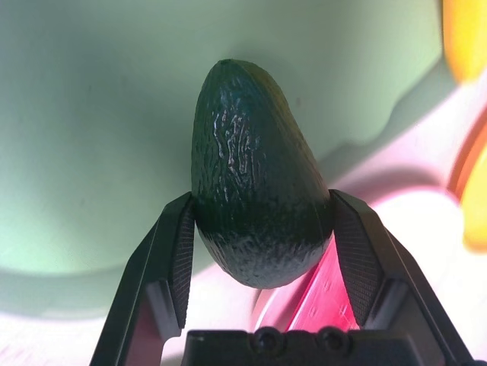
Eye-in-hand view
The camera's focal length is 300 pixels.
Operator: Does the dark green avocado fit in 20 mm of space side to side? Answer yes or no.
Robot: No.
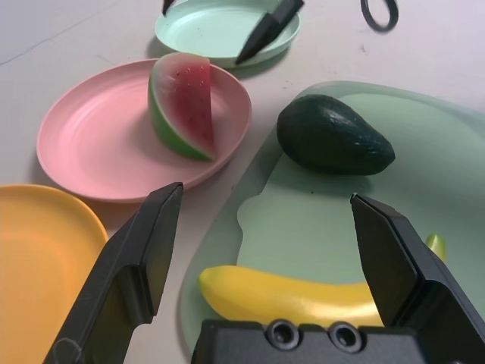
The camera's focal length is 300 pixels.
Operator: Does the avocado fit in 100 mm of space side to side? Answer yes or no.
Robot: Yes.
